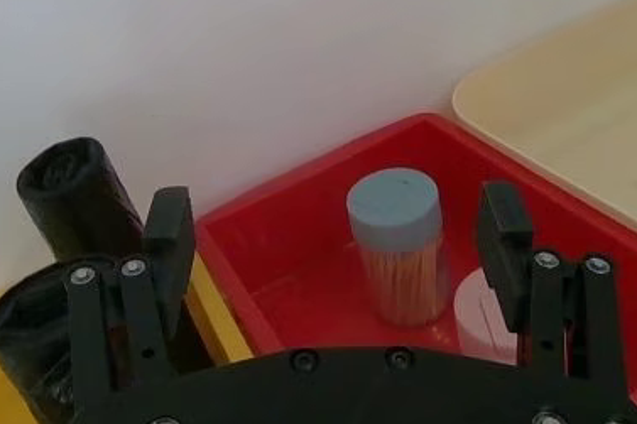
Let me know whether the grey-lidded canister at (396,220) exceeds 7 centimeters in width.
No
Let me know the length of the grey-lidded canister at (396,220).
Approx. 9.1 centimeters
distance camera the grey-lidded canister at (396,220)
Approx. 35.3 centimeters
